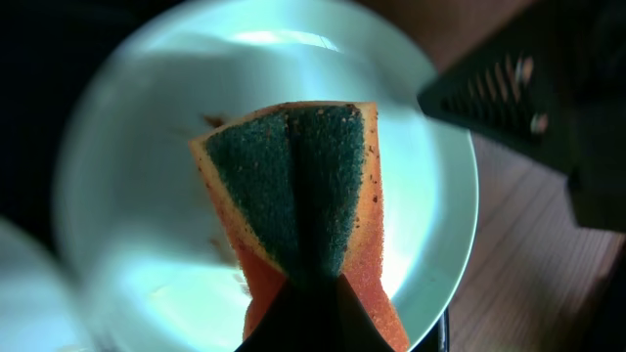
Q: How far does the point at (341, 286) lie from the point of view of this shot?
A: about 0.080 metres
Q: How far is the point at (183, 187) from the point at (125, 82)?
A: about 0.048 metres
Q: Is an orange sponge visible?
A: yes
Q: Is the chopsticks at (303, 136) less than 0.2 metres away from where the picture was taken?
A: No chopsticks in view, so I can't say.
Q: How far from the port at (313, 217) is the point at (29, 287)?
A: I can't find the port in this picture.
